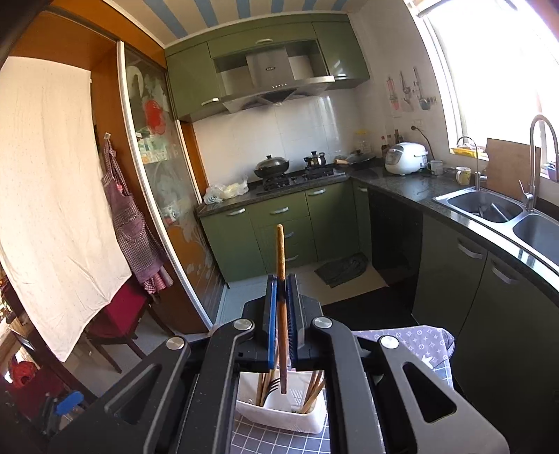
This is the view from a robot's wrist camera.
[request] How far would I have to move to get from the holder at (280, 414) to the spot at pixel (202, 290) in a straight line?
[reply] around 1.39 m
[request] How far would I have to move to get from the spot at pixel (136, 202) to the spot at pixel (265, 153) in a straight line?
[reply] around 1.35 m
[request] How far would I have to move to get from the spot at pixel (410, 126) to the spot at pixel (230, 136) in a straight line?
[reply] around 1.65 m
